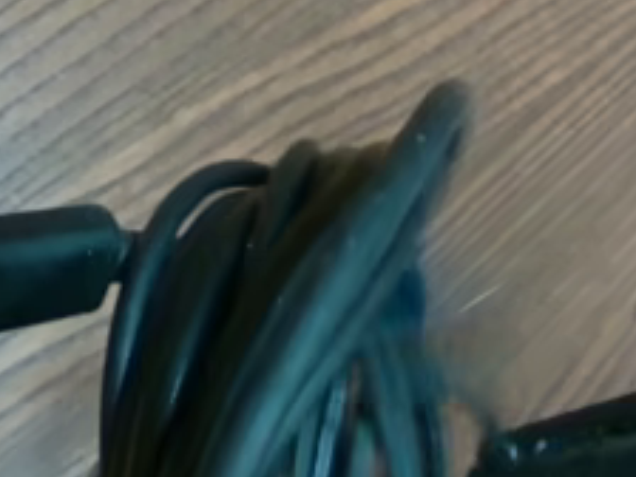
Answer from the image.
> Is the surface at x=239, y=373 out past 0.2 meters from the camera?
nope
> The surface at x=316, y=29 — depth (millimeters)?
335 millimeters
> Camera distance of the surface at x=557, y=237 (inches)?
15 inches
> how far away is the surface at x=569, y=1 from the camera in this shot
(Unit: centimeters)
41 centimeters
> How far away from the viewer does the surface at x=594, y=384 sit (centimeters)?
39 centimeters
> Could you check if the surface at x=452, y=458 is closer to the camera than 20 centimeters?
nope
